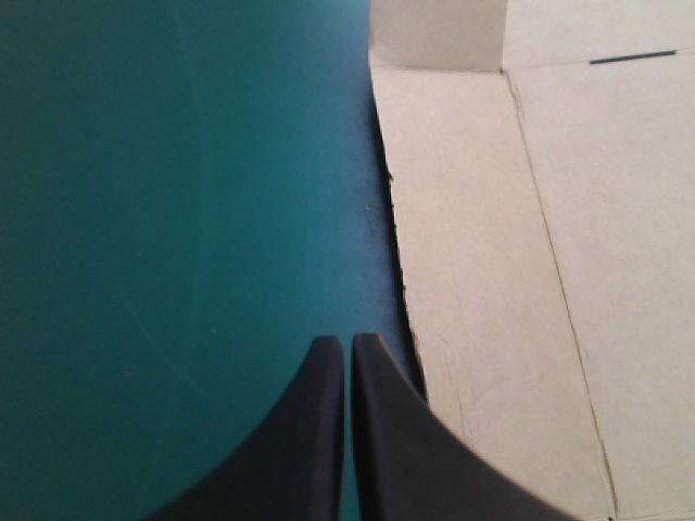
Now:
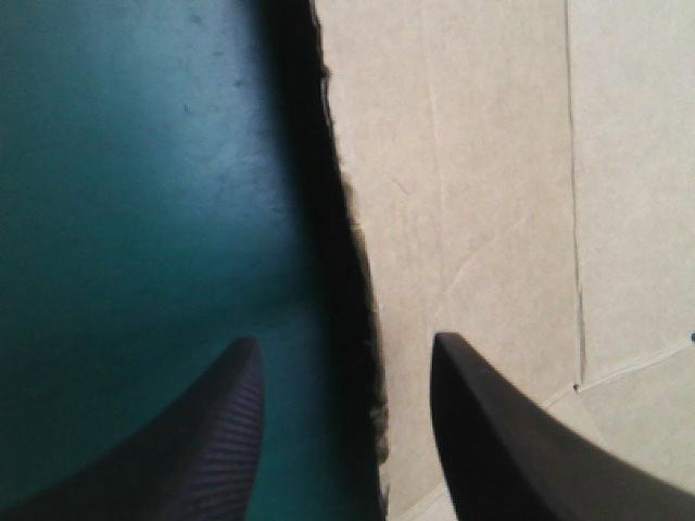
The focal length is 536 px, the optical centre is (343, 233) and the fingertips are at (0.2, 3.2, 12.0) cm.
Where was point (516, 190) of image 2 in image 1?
[525, 357]
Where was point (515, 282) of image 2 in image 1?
[533, 415]
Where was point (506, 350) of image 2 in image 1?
[531, 459]
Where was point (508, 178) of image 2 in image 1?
[518, 349]
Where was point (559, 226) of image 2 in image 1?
[569, 386]
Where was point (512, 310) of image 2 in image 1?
[533, 433]
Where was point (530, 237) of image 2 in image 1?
[542, 388]
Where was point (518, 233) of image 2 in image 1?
[531, 383]
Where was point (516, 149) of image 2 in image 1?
[522, 334]
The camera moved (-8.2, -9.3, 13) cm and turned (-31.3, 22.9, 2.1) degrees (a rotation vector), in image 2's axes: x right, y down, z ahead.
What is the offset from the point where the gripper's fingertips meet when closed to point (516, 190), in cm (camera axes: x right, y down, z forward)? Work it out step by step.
In image 1: (525, 357)
Lens distortion: small
Corrected for the turn = (525, 357) rotated by (31.3, -22.9, -2.1) degrees = (300, 50)
Shift in x = 300 − 516 = -216 px
Pixels from centre = 300 − 343 = -43 px
Depth = (focal length × move right − pixels from centre × move ahead) / shift = (536 × (-8.2) − (-43) × 13) / (-216) = (-4395.2 − (-559)) / (-216) = -3836.2 / (-216) = 17.8 cm
Right of the camera = (x − centre x) × depth / focal length = (516 − 343) × 17.8 / 536 = 5.7 cm
Down from the camera = (y − centre y) × depth / focal length = (190 − 233) × 17.8 / 536 = -1.4 cm
Offset = (right, down, depth) − fingertips = (5.7, -1.4, 17.8) − (0.2, 3.2, 12.0) = (5.5, -4.6, 5.8) cm
Between the fingers? no
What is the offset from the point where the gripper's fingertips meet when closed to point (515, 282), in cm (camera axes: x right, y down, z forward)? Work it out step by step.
In image 1: (533, 415)
Lens distortion: small
Corrected for the turn = (533, 415) rotated by (31.3, -22.9, -2.1) degrees = (305, 106)
Shift in x = 305 − 515 = -210 px
Pixels from centre = 305 − 343 = -38 px
Depth = (focal length × move right − pixels from centre × move ahead) / shift = (536 × (-8.2) − (-38) × 13) / (-210) = (-4395.2 − (-494)) / (-210) = -3901.2 / (-210) = 18.6 cm
Right of the camera = (x − centre x) × depth / focal length = (515 − 343) × 18.6 / 536 = 6.0 cm
Down from the camera = (y − centre y) × depth / focal length = (282 − 233) × 18.6 / 536 = 1.7 cm
Offset = (right, down, depth) − fingertips = (6.0, 1.7, 18.6) − (0.2, 3.2, 12.0) = (5.8, -1.5, 6.6) cm
Between the fingers? no
